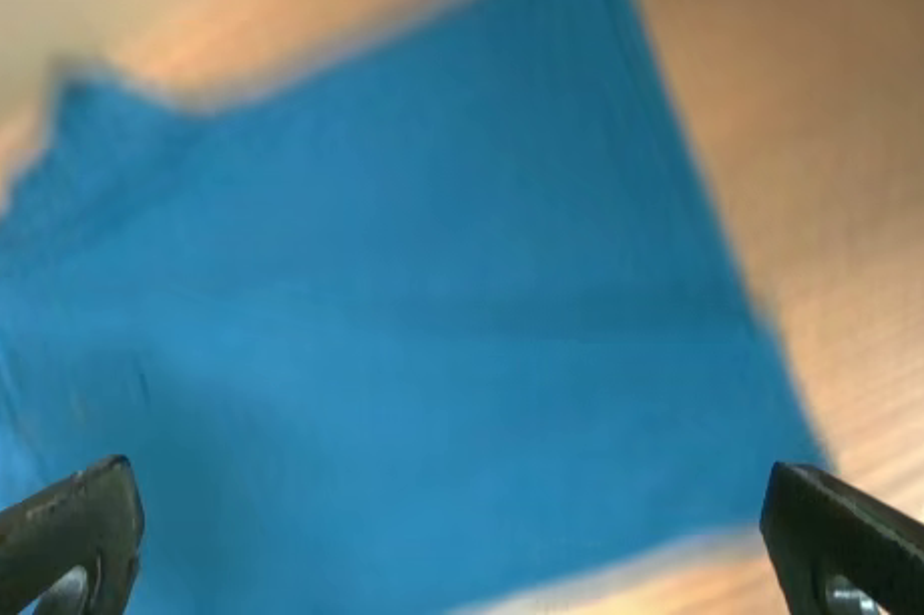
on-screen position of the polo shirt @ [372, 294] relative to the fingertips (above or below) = Above.
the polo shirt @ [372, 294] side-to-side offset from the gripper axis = Left by 8 centimetres.
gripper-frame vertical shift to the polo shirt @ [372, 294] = Down by 18 centimetres.
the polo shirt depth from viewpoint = 53 centimetres.
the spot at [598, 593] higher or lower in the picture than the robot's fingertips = Lower.
